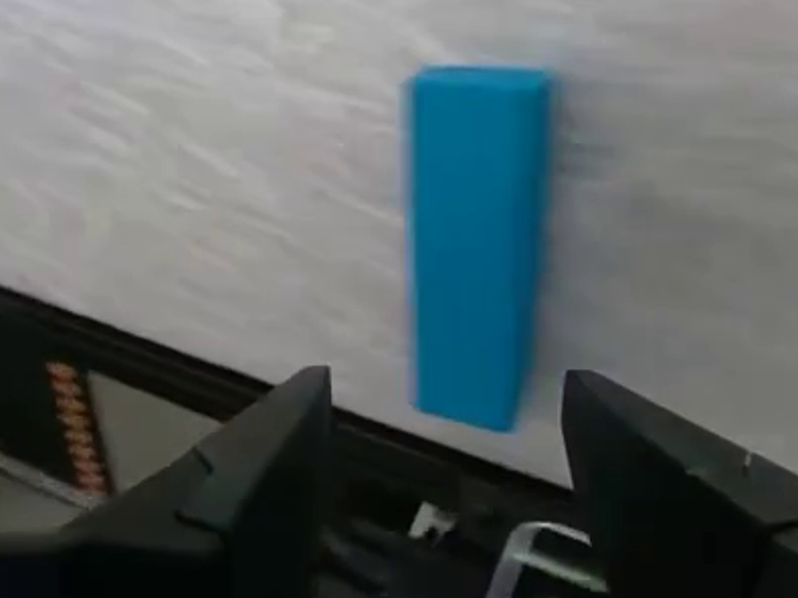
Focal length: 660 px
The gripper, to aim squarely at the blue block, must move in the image up.
